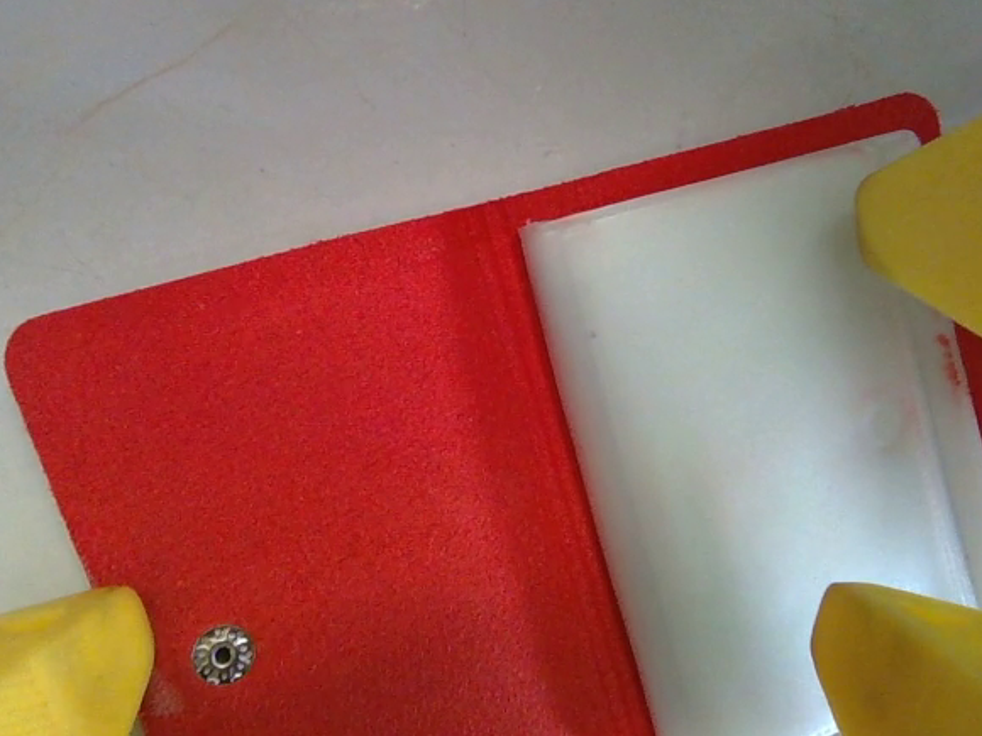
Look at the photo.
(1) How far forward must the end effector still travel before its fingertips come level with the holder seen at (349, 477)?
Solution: 0.018 metres
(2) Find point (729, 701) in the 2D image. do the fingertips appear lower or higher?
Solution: higher
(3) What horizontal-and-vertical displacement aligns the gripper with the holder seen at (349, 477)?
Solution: left: 0.020 metres / up: 0.012 metres
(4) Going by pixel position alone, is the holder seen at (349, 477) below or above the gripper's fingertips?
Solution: above
